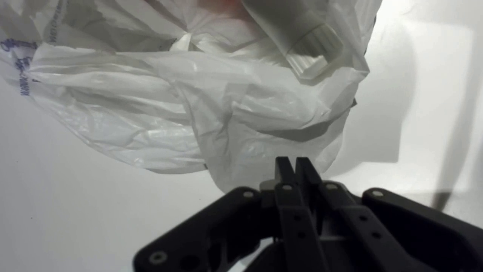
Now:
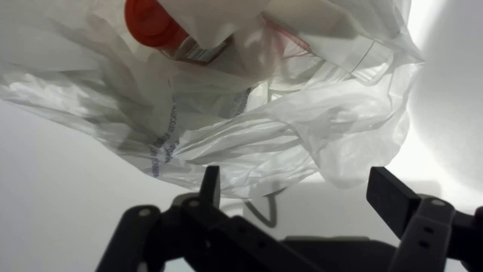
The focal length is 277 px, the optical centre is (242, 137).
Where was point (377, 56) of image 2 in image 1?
[315, 43]
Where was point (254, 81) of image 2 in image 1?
[182, 29]
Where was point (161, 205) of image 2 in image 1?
[57, 139]
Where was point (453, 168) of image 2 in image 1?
hidden
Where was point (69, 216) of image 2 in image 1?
out of view
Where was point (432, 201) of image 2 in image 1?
on the gripper
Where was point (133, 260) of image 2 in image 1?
on the gripper
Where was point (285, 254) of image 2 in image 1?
on the gripper
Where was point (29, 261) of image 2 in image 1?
out of view
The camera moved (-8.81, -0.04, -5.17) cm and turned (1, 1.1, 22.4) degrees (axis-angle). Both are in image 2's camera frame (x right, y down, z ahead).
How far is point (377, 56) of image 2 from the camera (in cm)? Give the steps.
Same point in image 1: (315, 43)
Lens distortion: small
Corrected for the turn = (315, 43) rotated by (-1, -1.1, -22.4) degrees = (269, 29)
Parallax in x = 269 - 377 = -108 px
Pixels from centre = 269 - 242 = 27 px
Depth = (focal length × move right - pixels from centre × move ahead) / parallax = (277 × (-8.81) - 27 × (-5.17)) / (-108) = (-2440.37 - (-139.59)) / (-108) = -2300.78 / (-108) = 21.3 cm
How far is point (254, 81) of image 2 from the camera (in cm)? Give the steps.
Same point in image 1: (182, 29)
Lens distortion: small
Corrected for the turn = (182, 29) rotated by (-1, -1.1, -22.4) degrees = (141, 66)
Parallax in x = 141 - 254 = -113 px
Pixels from centre = 141 - 242 = -101 px
Depth = (focal length × move right - pixels from centre × move ahead) / parallax = (277 × (-8.81) - (-101) × (-5.17)) / (-113) = (-2440.37 - 522.17) / (-113) = -2962.54 / (-113) = 26.2 cm
